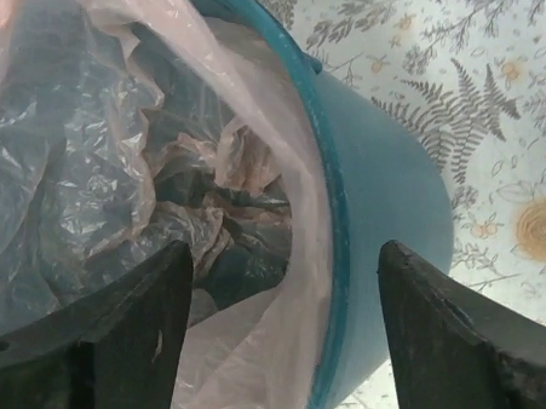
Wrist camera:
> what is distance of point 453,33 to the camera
Approx. 0.409 m
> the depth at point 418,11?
Approx. 0.424 m
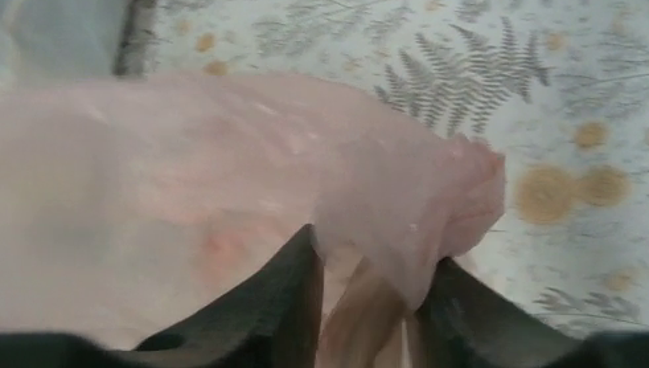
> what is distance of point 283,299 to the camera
Approx. 0.094 m
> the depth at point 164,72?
Approx. 0.598 m
